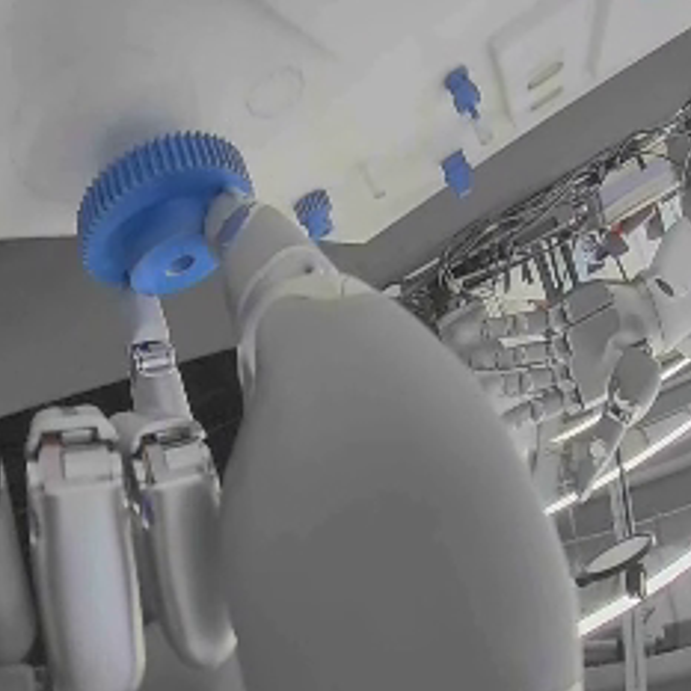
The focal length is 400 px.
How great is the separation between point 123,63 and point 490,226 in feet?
2.175

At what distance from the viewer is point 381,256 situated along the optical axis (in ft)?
1.679

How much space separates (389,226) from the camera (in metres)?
0.391

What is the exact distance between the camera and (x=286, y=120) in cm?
15.5

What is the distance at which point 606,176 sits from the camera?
63.0 cm

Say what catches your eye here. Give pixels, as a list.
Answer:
- central hub [167,215]

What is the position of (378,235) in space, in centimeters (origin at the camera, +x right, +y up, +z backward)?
(3.4, 8.8, -40.3)

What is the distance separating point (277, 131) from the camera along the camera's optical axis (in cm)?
16.0

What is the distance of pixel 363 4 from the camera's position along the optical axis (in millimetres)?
102

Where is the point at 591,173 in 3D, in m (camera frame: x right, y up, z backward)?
(0.455, 0.246, -0.648)

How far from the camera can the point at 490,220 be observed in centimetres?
65.1

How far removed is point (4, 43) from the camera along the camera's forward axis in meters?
0.060

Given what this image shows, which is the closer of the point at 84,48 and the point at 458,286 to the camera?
the point at 84,48

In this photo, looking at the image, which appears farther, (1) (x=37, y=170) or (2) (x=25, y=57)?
(1) (x=37, y=170)

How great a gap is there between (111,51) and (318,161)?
12.9 centimetres

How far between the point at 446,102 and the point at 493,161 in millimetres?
180

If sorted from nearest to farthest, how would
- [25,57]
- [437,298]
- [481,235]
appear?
[25,57], [481,235], [437,298]

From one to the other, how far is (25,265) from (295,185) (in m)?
0.142
